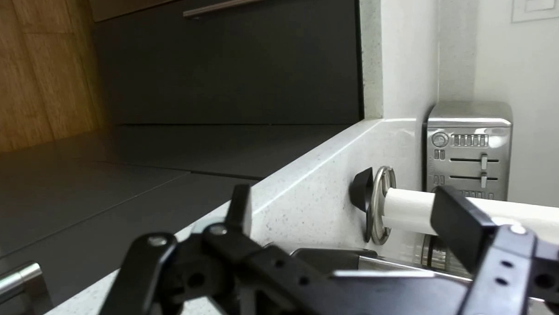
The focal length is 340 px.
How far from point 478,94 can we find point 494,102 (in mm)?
60

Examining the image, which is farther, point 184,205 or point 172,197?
point 172,197

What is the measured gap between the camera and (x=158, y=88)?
0.863m

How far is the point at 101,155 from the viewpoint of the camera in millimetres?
638

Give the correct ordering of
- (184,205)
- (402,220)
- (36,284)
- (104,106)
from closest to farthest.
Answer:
1. (36,284)
2. (184,205)
3. (402,220)
4. (104,106)

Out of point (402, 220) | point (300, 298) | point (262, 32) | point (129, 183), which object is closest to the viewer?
point (300, 298)

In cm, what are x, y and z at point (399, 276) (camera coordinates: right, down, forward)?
(3.4, 3.4, 9.6)

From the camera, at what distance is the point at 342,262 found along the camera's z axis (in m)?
0.330

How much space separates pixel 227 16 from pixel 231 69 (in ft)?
0.342

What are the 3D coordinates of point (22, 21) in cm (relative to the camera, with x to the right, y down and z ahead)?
(-67.2, -35.6, 87.9)

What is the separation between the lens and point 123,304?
81mm

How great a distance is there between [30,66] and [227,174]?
0.803m

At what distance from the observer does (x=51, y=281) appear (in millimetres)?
241

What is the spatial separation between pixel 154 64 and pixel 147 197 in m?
0.562

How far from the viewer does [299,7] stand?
1.965ft

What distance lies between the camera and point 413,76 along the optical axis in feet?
2.494

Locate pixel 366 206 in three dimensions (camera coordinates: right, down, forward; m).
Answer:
(0.115, 0.065, 0.450)

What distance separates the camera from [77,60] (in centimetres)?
99.4

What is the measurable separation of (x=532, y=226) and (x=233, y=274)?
1.652ft

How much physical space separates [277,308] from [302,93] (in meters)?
0.581

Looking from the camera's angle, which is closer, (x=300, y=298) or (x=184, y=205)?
(x=300, y=298)

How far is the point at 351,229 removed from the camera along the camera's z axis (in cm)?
46.3

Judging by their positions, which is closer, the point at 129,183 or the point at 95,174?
the point at 129,183
